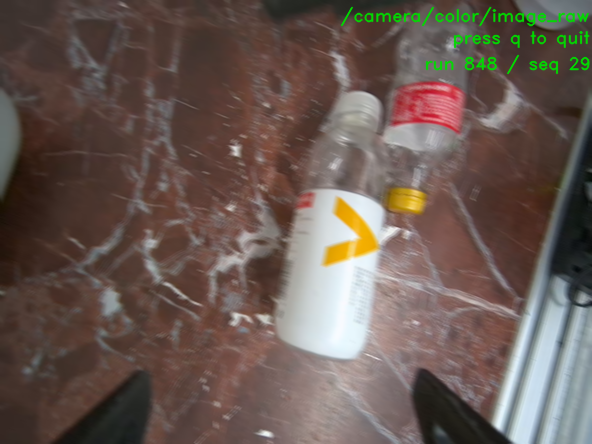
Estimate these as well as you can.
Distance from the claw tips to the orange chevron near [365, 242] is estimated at 107 millimetres.
